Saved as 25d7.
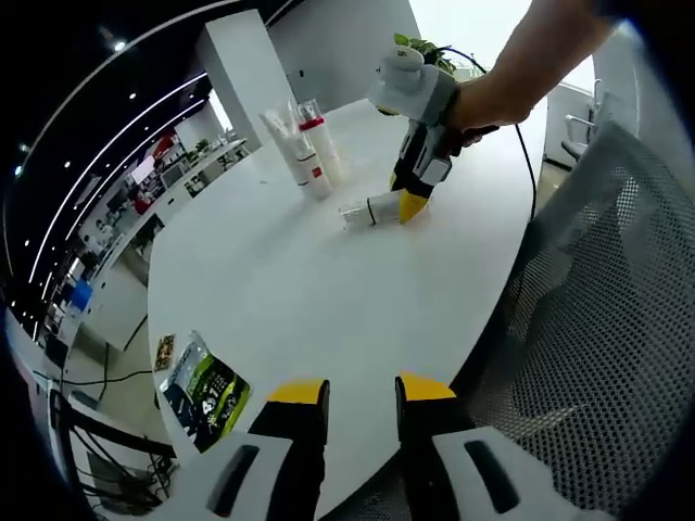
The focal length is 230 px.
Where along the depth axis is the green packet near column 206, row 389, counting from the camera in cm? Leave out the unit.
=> 19.5
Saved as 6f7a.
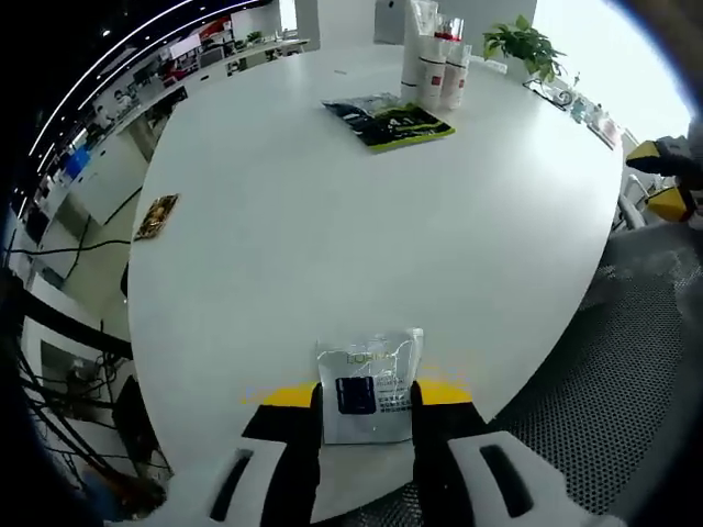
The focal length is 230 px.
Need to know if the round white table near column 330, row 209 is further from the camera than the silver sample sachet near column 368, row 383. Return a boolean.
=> true
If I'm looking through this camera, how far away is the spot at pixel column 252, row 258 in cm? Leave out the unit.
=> 15.3
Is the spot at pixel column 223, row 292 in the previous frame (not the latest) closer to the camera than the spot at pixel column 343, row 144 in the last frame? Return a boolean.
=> false
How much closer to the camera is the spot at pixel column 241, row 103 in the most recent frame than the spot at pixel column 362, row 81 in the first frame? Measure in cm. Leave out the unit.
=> 181.8
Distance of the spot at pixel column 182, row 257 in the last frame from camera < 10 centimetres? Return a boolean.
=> false
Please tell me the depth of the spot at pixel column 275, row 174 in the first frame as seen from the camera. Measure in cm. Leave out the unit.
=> 55.2
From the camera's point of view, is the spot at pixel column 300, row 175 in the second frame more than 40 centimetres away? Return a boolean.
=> false
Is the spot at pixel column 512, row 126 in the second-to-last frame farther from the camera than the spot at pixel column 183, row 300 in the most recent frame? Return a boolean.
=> true
